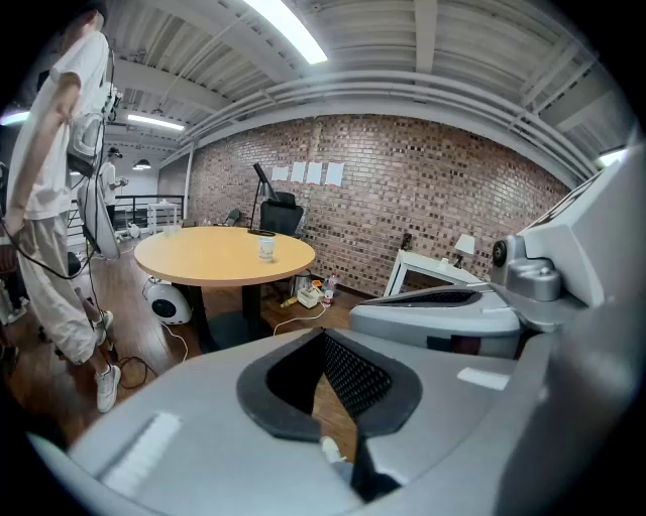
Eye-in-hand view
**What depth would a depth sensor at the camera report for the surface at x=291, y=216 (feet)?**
It's 5.7 ft away.

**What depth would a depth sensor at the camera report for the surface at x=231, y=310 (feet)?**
It's 4.2 ft away.

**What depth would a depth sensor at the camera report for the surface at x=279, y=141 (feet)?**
It's 6.9 ft away.

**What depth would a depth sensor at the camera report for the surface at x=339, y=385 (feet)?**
It's 0.3 ft away.

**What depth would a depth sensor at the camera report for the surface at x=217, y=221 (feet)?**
It's 10.0 ft away.

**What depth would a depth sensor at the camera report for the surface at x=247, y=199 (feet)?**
It's 8.4 ft away.

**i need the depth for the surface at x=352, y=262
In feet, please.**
I'd say 6.4 ft.

